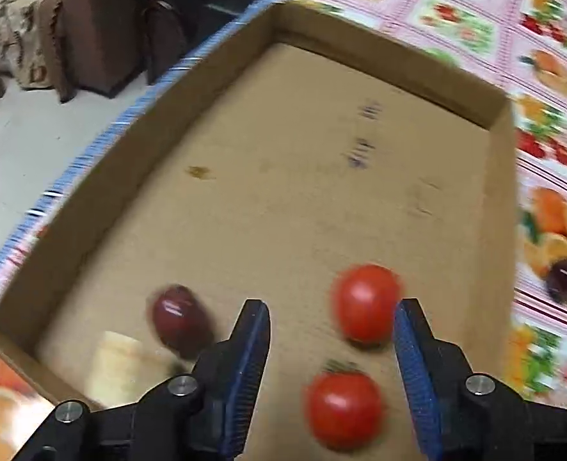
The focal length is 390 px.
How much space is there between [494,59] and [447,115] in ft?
0.463

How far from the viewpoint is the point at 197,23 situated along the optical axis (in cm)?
114.2

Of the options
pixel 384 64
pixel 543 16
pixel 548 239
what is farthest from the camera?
pixel 543 16

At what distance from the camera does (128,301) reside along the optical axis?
182 millimetres

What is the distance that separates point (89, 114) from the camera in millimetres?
1342

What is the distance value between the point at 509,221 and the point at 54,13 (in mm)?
1479

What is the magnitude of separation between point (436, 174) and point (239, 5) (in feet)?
3.518

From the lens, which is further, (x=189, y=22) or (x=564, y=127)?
(x=189, y=22)

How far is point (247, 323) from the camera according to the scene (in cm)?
11.0

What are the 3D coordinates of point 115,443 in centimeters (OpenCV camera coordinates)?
(-3.7, 4.5, 7.0)

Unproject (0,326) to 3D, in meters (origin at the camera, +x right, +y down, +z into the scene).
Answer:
(-0.126, 0.043, 0.137)

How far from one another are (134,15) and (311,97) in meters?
1.278

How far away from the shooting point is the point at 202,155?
233 mm

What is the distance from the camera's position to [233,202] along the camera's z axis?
21.8 cm

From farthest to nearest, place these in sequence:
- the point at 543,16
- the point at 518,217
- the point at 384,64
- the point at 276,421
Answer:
the point at 543,16
the point at 384,64
the point at 518,217
the point at 276,421

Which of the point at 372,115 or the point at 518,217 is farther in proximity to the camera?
the point at 372,115

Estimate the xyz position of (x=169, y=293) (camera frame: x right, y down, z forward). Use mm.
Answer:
(-48, 27, 161)

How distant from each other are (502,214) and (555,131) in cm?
17.1

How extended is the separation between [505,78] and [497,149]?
138 millimetres

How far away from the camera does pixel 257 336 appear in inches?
4.21

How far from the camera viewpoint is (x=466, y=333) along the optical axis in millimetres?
187

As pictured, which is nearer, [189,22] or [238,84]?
[238,84]

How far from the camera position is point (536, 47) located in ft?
1.221
